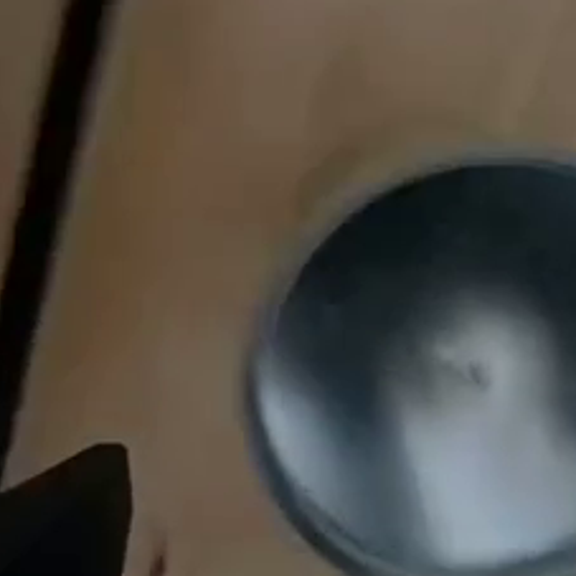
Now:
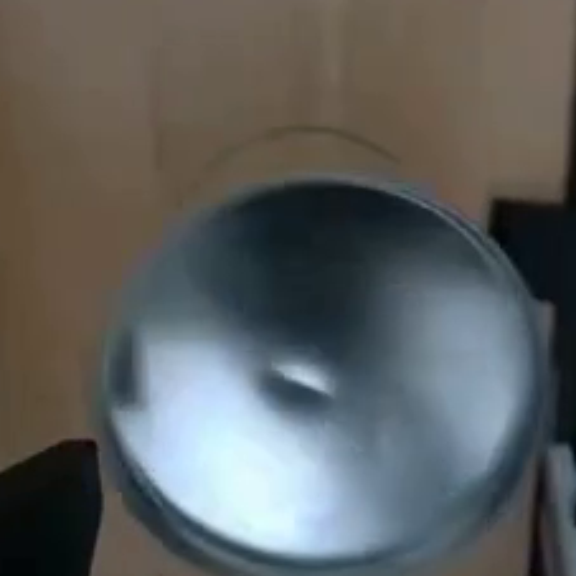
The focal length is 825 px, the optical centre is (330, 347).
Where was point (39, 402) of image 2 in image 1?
[112, 311]
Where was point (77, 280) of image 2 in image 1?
[195, 202]
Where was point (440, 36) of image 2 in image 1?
out of view
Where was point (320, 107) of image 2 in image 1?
[495, 112]
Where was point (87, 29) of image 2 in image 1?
out of view
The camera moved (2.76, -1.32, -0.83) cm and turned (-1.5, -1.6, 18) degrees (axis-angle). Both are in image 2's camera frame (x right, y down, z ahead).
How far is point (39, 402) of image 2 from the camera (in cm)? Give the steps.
In image 1: (112, 311)
Lens distortion: small
Without the rotation = (112, 311) rotated by (1.5, 1.6, -18) degrees = (132, 355)
Parallax in x = 132 - 39 = 93 px
Pixels from centre = 132 - 330 = -198 px
Depth = (focal length × move right - pixels from centre × move ahead) / parallax = (825 × 2.76 - (-198) × (-0.83)) / 93 = (2277 - 164.34) / 93 = 2112.66 / 93 = 22.7 cm
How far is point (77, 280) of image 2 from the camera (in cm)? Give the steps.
In image 1: (195, 202)
Lens distortion: small
Without the rotation = (195, 202) rotated by (1.5, 1.6, -18) degrees = (176, 226)
Parallax in x = 176 - 77 = 99 px
Pixels from centre = 176 - 330 = -154 px
Depth = (focal length × move right - pixels from centre × move ahead) / parallax = (825 × 2.76 - (-154) × (-0.83)) / 99 = (2277 - 127.82) / 99 = 2149.18 / 99 = 21.7 cm
